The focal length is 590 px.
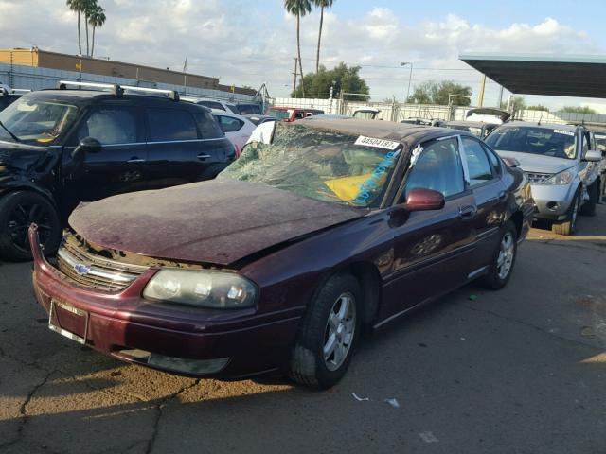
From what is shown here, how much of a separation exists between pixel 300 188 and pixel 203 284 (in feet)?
4.93

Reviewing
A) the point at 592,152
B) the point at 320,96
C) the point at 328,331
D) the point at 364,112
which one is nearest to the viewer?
the point at 328,331

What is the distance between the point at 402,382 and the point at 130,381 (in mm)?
1739

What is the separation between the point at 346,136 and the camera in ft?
15.4

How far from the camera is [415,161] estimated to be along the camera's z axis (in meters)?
4.44

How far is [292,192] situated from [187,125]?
3.62 meters

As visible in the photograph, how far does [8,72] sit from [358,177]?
24.8 metres

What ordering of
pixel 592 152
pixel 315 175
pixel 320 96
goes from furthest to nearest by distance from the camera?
pixel 320 96
pixel 592 152
pixel 315 175

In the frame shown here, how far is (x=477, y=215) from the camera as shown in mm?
5172

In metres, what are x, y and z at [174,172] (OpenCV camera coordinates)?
(-1.55, -0.66, 7.08)

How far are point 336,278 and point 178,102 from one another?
470cm

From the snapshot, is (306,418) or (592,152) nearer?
(306,418)

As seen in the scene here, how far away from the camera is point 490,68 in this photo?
26.5 metres

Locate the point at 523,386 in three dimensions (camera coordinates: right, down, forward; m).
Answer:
(1.49, 1.08, 3.99)

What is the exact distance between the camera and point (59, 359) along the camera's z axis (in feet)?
12.4

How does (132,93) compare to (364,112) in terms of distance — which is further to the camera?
(364,112)

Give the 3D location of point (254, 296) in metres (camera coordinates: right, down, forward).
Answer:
(-0.25, 0.36, 3.07)

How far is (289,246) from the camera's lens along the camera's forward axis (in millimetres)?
3324

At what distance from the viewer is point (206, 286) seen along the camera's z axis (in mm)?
3037

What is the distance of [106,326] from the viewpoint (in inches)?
122

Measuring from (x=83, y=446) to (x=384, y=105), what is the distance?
32.0 meters

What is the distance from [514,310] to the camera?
222 inches

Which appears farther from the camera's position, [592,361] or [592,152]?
[592,152]
